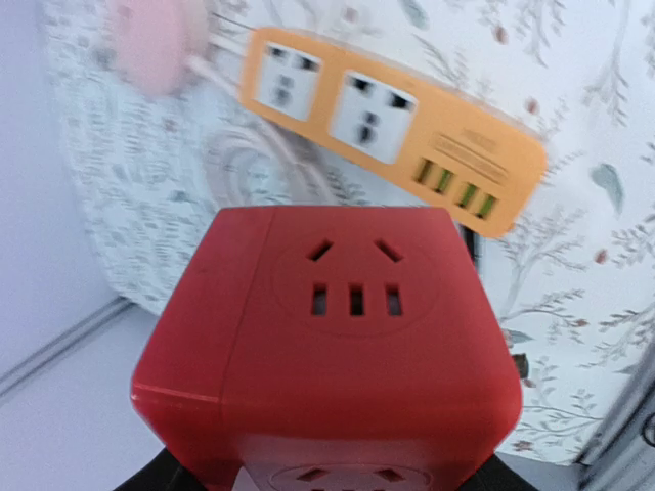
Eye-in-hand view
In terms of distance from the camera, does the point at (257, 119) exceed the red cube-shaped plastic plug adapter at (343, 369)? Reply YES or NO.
YES.
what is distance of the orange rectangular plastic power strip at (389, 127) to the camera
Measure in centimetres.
Approximately 14.9 centimetres.
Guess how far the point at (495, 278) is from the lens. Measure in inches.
Approximately 7.2 inches.
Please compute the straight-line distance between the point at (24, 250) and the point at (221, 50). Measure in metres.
Approximately 0.467 metres.
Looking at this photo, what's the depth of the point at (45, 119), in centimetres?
Approximately 40.2 centimetres.
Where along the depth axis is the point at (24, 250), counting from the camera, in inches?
Approximately 16.0 inches.
